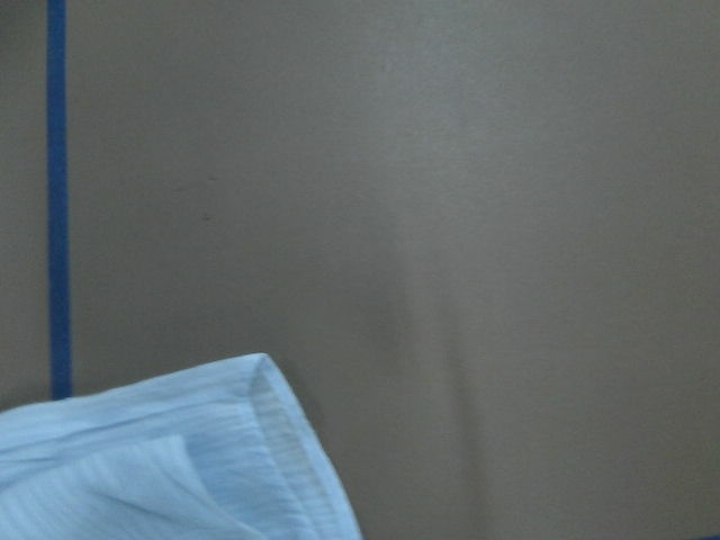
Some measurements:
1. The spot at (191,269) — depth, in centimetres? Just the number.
26.2
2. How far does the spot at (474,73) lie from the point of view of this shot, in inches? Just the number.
11.1
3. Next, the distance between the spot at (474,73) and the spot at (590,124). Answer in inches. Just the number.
2.7
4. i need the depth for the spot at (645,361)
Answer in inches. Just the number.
10.0
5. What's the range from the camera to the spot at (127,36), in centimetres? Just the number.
28.5
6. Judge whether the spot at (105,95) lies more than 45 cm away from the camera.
nope
